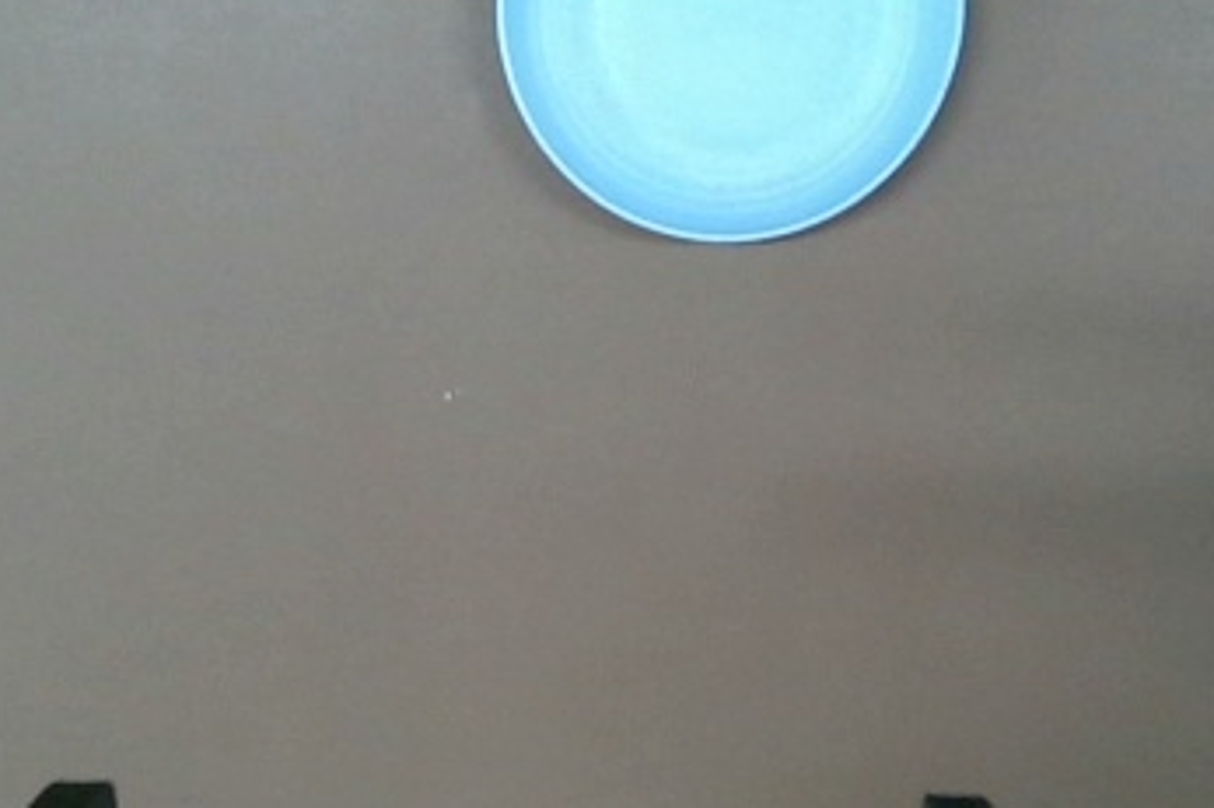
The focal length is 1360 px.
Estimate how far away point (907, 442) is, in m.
0.634
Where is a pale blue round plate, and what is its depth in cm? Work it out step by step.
Location: (729, 1)
Edge pixels: (495, 5), (967, 5)
Size in the image = 967 - 495 = 472 px
Physical size ≈ 20.3 cm
Distance = focal length · physical size / size in the image = 1360 · 20.3 / 472 = 58.5 cm
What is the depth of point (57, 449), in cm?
66.6
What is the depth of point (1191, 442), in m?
0.624
